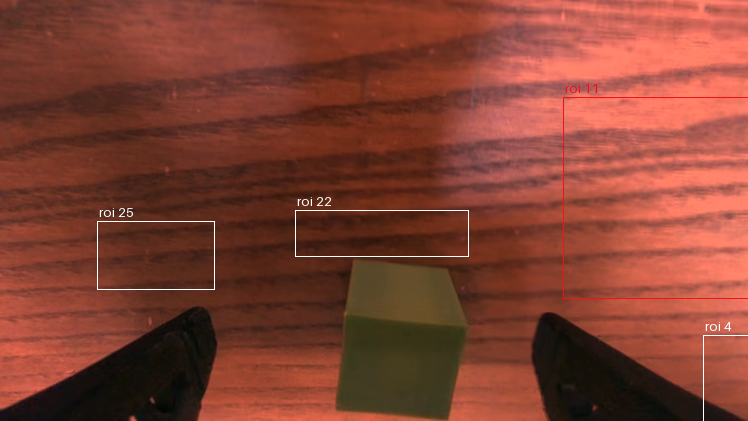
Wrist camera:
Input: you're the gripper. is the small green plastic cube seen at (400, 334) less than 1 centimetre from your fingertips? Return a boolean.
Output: False
